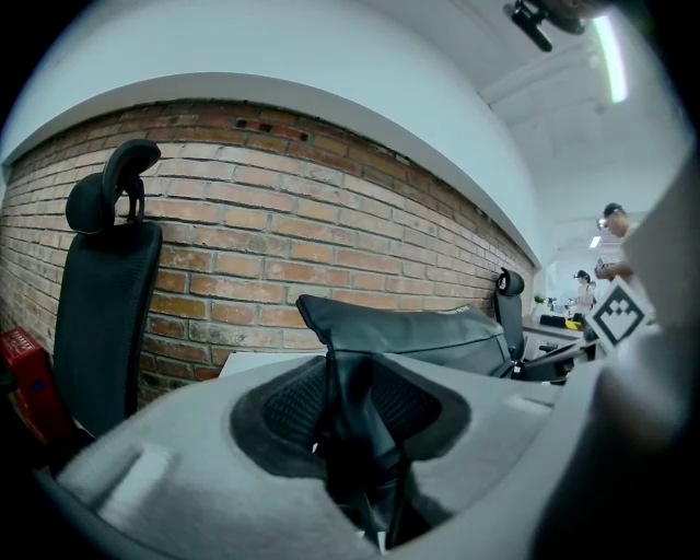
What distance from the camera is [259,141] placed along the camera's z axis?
0.348m

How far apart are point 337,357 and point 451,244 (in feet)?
2.482

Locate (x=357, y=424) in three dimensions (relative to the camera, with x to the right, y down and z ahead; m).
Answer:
(0.004, 0.093, 0.083)

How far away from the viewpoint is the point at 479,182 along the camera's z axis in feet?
1.770

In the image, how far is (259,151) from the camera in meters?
0.352

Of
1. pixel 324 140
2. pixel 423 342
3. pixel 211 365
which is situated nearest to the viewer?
pixel 423 342

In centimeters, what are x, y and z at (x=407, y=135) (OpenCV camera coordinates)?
(17.5, -43.6, 39.6)

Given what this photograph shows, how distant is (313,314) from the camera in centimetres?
11.1

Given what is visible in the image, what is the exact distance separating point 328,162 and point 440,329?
510mm

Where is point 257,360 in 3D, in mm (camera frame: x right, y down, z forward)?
(-226, 204, 349)

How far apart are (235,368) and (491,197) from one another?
1128 mm

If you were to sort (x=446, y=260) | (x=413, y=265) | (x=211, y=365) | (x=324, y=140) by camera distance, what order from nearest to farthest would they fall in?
(x=211, y=365) < (x=324, y=140) < (x=413, y=265) < (x=446, y=260)

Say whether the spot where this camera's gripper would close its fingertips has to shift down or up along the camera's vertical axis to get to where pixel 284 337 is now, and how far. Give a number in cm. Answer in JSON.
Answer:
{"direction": "down", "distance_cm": 10.4}

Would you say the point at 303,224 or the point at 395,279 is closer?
the point at 303,224

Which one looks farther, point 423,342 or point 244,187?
point 244,187

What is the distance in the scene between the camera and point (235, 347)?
350mm

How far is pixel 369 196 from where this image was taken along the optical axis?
1.606ft

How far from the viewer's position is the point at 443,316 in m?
0.167

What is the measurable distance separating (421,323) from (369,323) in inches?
2.23

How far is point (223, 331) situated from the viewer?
339mm

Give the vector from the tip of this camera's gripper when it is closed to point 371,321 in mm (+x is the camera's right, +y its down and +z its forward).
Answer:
(8, -20, 12)

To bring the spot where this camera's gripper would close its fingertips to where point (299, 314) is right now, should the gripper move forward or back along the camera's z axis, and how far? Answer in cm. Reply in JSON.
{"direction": "forward", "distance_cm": 30.6}

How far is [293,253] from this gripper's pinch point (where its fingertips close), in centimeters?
35.2

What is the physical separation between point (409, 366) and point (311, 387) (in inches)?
2.19

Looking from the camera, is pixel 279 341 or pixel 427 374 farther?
pixel 279 341

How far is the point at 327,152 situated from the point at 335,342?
1.761 feet

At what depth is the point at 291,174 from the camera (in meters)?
0.392
